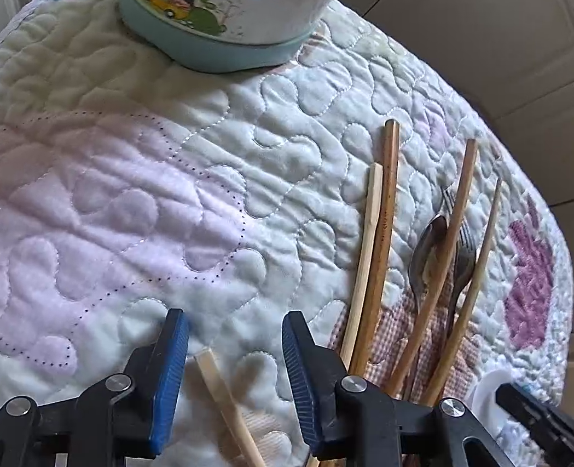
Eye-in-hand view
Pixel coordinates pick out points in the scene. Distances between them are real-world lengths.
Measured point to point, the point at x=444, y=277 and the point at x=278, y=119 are 118 millimetres apart.
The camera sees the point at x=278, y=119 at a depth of 155 millimetres.
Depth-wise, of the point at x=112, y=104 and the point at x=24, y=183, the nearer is the point at x=24, y=183.
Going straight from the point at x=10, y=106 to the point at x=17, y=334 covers 96 millimetres.
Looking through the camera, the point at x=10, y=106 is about 100 millimetres away.
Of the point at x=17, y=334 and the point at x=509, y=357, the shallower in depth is the point at x=17, y=334.
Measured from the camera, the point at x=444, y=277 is 168 millimetres away.
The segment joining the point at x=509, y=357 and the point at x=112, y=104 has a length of 317 millimetres.
